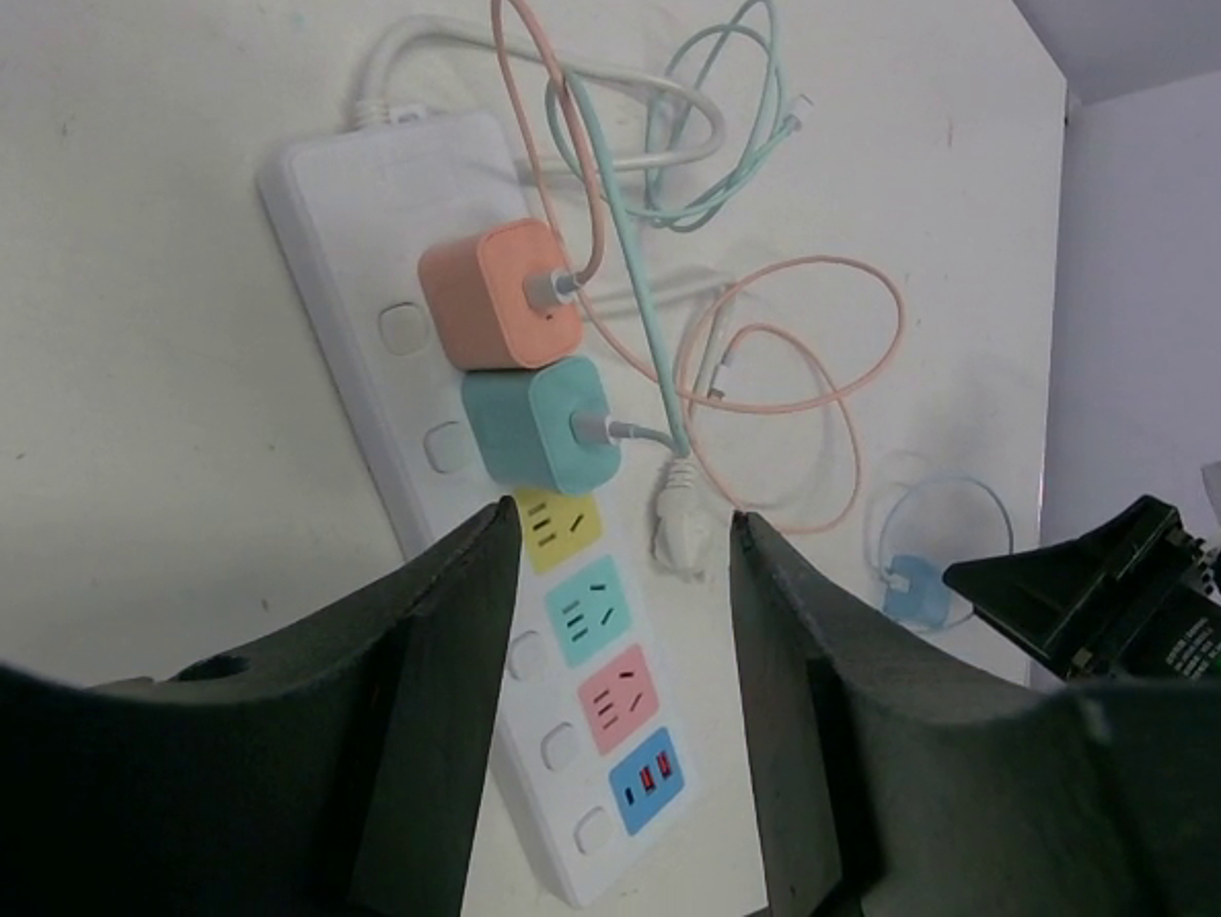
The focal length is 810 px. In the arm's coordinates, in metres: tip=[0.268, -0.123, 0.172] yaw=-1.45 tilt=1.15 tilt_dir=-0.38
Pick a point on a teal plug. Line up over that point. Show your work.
Teal plug: at (519, 412)
Spot straight below the gripper: (275, 496)
Error right in the picture: about 0.046 m
Error up in the picture: about 0.028 m
Picture right, in the arm's axes = (cos(yaw), sin(yaw)) = (cos(-1.45), sin(-1.45)) = (0.121, -0.993)
Picture up, in the arm's axes = (-sin(yaw), cos(yaw)) = (0.993, 0.121)
Move = error right * picture right + error up * picture up = 0.046 * (0.121, -0.993) + 0.028 * (0.993, 0.121) = (0.033, -0.042) m
New position = tip + move = (0.268, -0.123) + (0.033, -0.042) = (0.301, -0.165) m
Distance to move = sqrt(0.033^2 + (-0.042)^2) = 0.053 m
Lined up to begin with (within 0.02 m)? 0.053 >= 0.02, so no
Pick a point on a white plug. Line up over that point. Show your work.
White plug: at (683, 537)
Spot straight below the gripper: (275, 496)
Error right in the picture: about 0.172 m
Error up in the picture: about -0.020 m
Picture right, in the arm's axes = (cos(yaw), sin(yaw)) = (cos(-1.45), sin(-1.45)) = (0.121, -0.993)
Picture up, in the arm's axes = (-sin(yaw), cos(yaw)) = (0.993, 0.121)
Move = error right * picture right + error up * picture up = 0.172 * (0.121, -0.993) + (-0.020) * (0.993, 0.121) = (0.001, -0.173) m
New position = tip + move = (0.268, -0.123) + (0.001, -0.173) = (0.269, -0.296) m
Distance to move = sqrt(0.001^2 + (-0.173)^2) = 0.173 m
Lined up to begin with (within 0.02 m)? 0.173 >= 0.02, so no
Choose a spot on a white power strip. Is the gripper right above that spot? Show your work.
White power strip: at (590, 753)
Spot straight below the gripper: (275, 496)
Error right in the picture: about 0.113 m
Error up in the picture: about -0.102 m
Picture right, in the arm's axes = (cos(yaw), sin(yaw)) = (cos(-1.45), sin(-1.45)) = (0.121, -0.993)
Picture up, in the arm's axes = (-sin(yaw), cos(yaw)) = (0.993, 0.121)
Move = error right * picture right + error up * picture up = 0.113 * (0.121, -0.993) + (-0.102) * (0.993, 0.121) = (-0.088, -0.125) m
New position = tip + move = (0.268, -0.123) + (-0.088, -0.125) = (0.180, -0.248) m
Distance to move = sqrt((-0.088)^2 + (-0.125)^2) = 0.153 m
Lined up (within 0.02 m)? 0.153 >= 0.02, so no
